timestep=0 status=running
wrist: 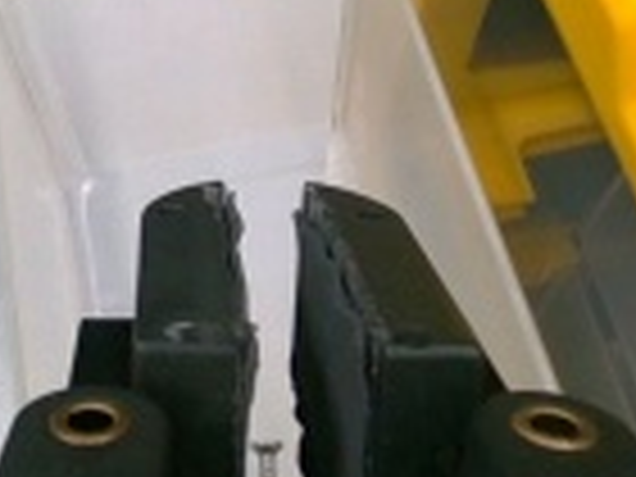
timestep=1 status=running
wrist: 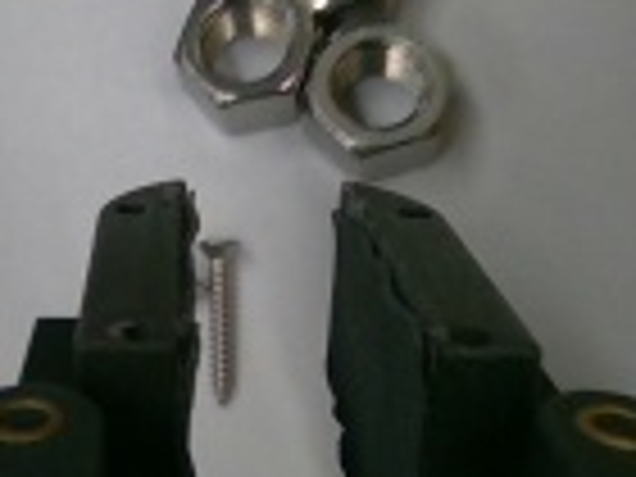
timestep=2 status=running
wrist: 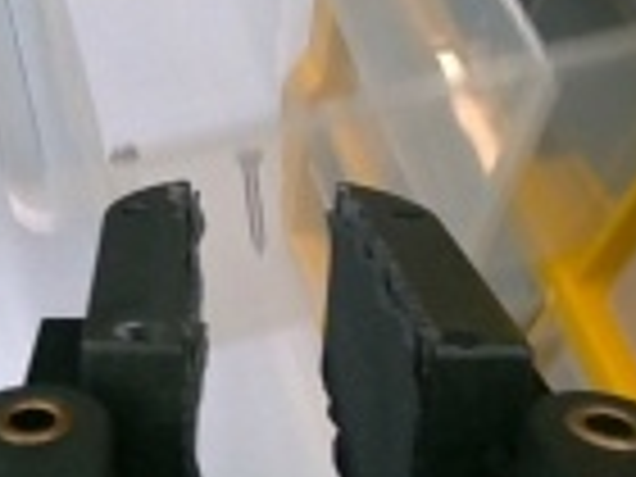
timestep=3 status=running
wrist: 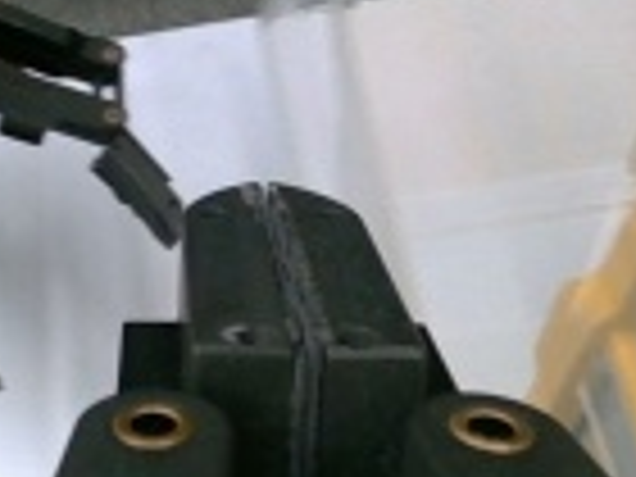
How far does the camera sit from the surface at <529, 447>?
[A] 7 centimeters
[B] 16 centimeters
[A]
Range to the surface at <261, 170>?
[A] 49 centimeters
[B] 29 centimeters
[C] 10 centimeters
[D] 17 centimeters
[A]
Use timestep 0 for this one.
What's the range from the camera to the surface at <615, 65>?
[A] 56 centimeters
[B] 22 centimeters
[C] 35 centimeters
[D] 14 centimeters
[D]
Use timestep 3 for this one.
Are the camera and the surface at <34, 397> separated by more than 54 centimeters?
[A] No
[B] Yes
[A]
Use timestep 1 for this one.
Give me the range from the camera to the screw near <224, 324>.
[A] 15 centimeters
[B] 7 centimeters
[A]
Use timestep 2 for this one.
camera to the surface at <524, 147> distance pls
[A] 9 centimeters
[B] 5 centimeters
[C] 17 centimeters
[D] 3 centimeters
[C]
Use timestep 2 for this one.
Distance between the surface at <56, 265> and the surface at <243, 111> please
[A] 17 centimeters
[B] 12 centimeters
[B]
